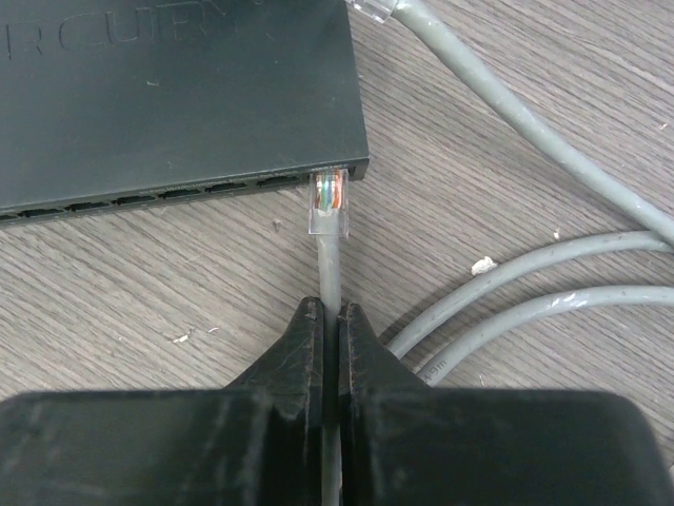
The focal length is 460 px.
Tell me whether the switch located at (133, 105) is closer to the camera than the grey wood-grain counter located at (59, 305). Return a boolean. True
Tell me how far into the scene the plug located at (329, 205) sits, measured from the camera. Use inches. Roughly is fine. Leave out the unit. 5
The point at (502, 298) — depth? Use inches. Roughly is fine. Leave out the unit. 6
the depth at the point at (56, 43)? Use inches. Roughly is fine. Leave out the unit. 5
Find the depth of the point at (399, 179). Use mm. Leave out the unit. 157
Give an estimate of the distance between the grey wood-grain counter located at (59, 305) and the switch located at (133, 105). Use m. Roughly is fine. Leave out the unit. 0.07
